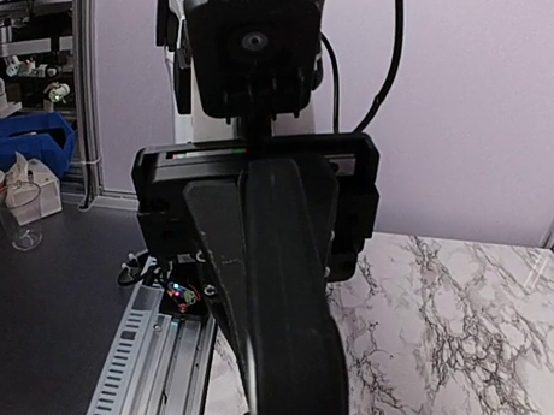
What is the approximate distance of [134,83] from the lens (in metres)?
0.70

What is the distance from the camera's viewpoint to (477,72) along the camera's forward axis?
677mm

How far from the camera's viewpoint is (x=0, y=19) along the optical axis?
64.8cm

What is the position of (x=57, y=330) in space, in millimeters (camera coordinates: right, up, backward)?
(-296, -162, -488)

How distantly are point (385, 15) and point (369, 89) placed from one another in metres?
0.14

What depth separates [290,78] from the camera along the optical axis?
124 millimetres

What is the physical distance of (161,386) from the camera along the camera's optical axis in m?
0.44

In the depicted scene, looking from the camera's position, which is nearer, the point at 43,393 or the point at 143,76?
the point at 43,393

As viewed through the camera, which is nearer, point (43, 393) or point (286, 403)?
point (286, 403)

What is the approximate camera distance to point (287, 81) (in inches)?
4.88

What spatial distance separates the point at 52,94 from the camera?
3.409ft

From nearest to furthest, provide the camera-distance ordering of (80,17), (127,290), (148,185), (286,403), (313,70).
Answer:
(286,403), (313,70), (148,185), (127,290), (80,17)

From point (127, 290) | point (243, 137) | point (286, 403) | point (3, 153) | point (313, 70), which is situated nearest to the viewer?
point (286, 403)

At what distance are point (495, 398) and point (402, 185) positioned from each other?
0.45m

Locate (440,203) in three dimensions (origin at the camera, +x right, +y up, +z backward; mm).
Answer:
(335, 9, -810)

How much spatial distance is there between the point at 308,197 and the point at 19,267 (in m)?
0.61

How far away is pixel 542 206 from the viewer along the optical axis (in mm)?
811

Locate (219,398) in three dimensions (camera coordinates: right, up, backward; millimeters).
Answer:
(-66, -218, -438)

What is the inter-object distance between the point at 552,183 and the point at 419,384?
0.60 m

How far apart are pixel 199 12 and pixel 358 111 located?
65.8 centimetres

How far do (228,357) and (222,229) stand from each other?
401 mm

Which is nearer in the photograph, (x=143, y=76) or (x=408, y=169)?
(x=143, y=76)

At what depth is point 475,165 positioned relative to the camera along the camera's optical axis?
767 mm
